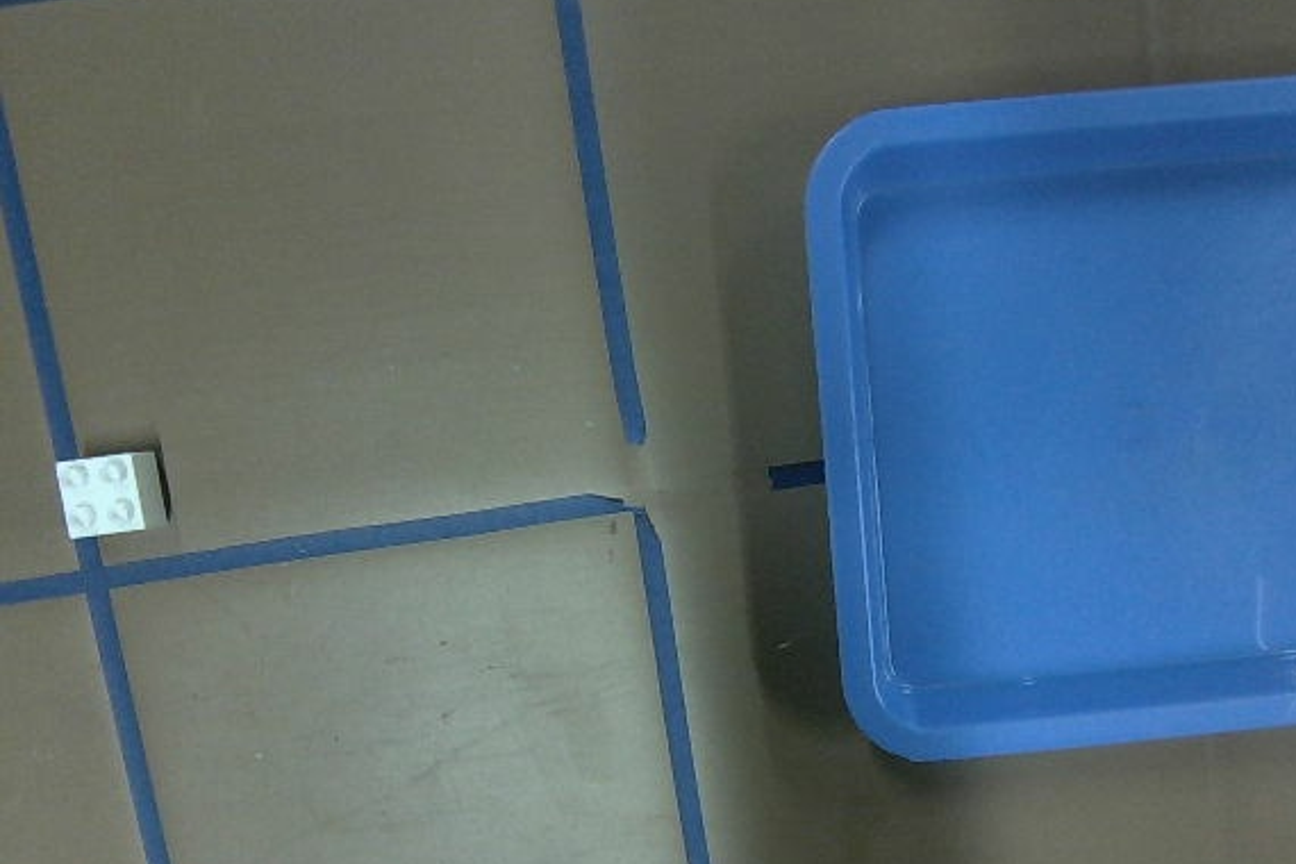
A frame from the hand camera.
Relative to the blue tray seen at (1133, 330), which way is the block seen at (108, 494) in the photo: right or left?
left
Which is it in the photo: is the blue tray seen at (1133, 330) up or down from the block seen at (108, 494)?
up
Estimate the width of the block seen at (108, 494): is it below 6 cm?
yes
